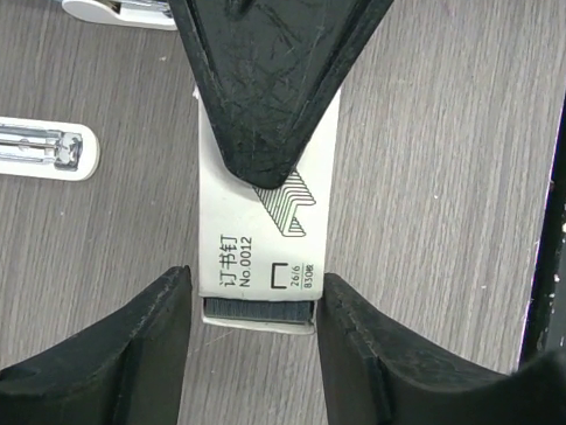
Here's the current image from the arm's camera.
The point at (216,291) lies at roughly 119 mm from the camera.
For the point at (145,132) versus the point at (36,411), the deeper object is the point at (145,132).
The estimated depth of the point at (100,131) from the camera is 265 mm.
